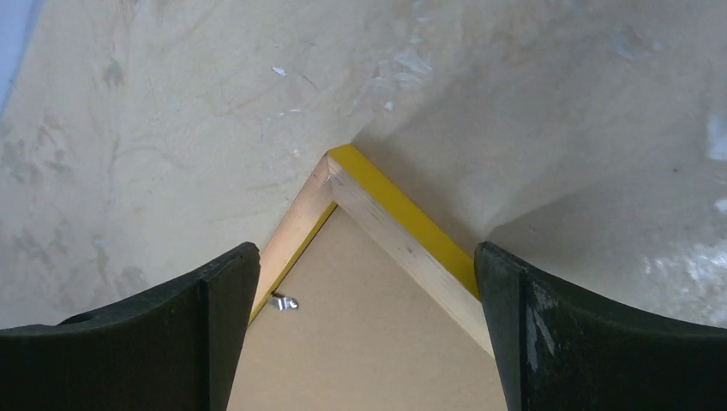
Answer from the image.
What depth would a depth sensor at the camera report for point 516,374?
10.8 cm
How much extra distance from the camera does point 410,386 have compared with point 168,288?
10.3 cm
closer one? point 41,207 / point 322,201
point 322,201
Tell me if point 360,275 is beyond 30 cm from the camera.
no
